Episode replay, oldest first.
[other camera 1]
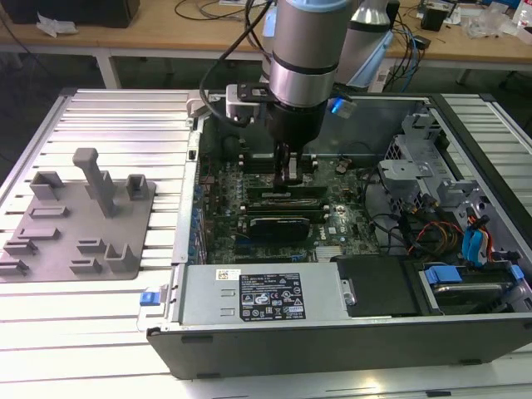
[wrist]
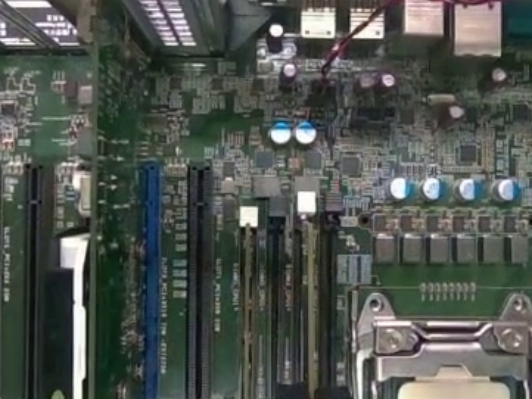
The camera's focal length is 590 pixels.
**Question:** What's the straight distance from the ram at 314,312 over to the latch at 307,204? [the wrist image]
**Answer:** 4.5 cm

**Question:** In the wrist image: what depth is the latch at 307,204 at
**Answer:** 20.7 cm

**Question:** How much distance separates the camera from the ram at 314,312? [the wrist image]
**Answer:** 22.4 cm

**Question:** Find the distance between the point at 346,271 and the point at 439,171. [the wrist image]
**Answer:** 5.3 cm

